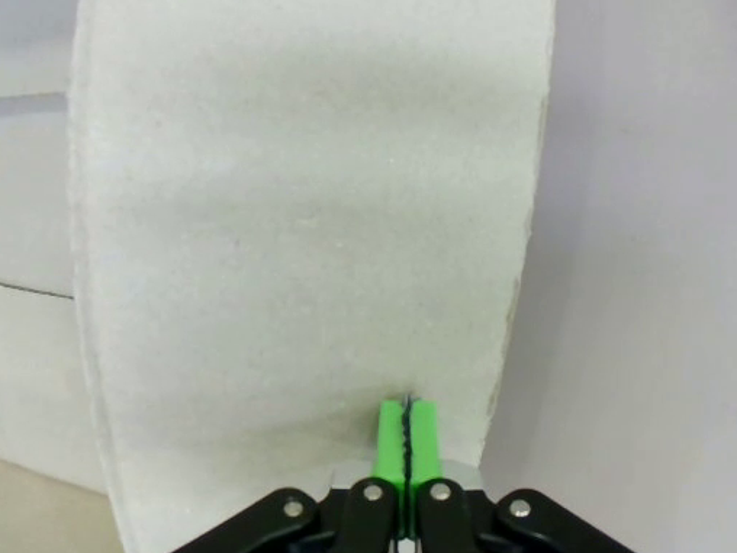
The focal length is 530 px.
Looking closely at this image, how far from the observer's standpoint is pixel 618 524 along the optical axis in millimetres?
247

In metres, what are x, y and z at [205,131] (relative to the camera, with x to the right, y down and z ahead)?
(-0.034, -0.031, 0.103)

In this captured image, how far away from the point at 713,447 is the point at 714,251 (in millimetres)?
115

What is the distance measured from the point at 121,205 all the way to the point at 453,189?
0.075 m

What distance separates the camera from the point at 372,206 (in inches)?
4.47

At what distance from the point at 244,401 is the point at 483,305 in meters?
0.065

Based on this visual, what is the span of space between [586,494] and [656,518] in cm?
5.8

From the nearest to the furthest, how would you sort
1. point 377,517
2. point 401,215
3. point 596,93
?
point 377,517 → point 401,215 → point 596,93

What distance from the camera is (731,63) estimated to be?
0.177 metres

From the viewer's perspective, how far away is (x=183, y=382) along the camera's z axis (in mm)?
123

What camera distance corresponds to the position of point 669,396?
0.732 ft

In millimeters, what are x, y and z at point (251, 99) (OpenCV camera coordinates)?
(-24, -37, 102)

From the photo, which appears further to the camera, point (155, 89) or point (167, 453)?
point (167, 453)

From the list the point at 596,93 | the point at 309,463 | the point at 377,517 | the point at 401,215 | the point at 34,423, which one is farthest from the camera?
the point at 34,423

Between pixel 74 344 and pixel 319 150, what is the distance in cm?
19.4

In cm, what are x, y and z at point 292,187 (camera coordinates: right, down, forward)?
(-1.6, -1.9, 11.0)

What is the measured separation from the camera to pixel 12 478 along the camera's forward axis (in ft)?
0.821

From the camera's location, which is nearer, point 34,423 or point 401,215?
point 401,215

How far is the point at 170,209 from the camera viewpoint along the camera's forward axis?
10.8 centimetres

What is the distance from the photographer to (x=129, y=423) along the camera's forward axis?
12.8cm

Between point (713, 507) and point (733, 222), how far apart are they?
0.177 m

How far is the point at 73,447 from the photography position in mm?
249

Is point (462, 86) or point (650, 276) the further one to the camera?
point (650, 276)
